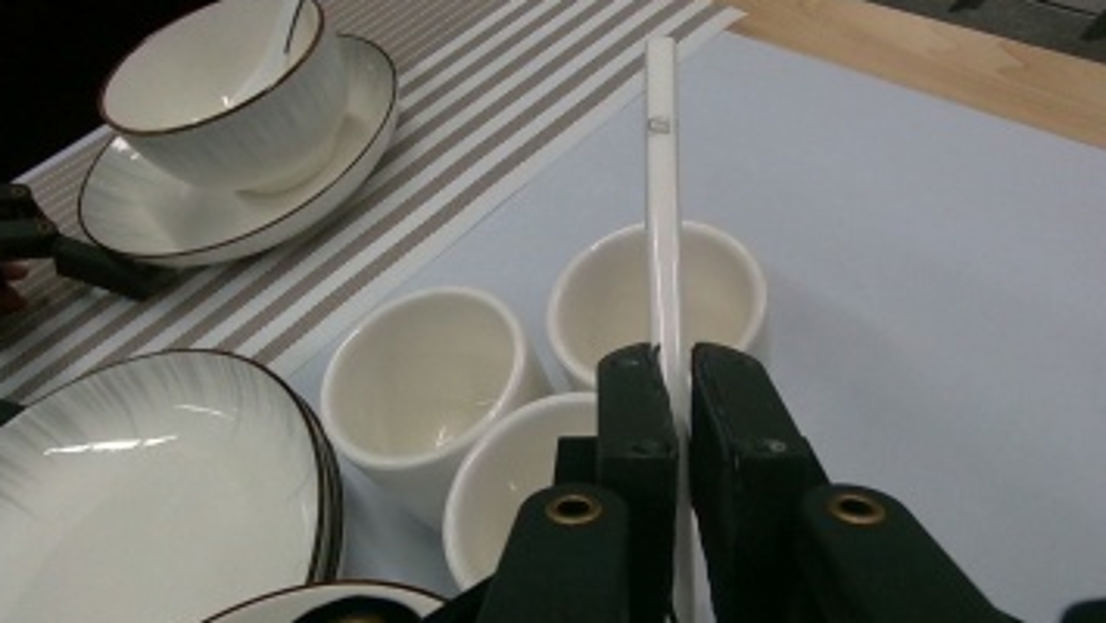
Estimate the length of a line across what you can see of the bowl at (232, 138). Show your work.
True size ~ 10.3 cm
Opposite edges: (137, 151), (341, 49)
Size in pixels = sqrt((341 - 137)**2 + (151 - 49)**2) = 228 px
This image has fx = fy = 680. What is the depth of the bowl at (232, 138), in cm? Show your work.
Distance = focal length * true size / size in pixels = 680 * 10.3 / 228 = 30.7 cm
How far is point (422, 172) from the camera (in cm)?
36.1
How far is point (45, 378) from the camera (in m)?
0.330
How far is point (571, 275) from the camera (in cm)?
20.7
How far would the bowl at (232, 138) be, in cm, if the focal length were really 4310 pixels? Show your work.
Distance = focal length * true size / size in pixels = 4310 * 10.3 / 228 = 194.7 cm
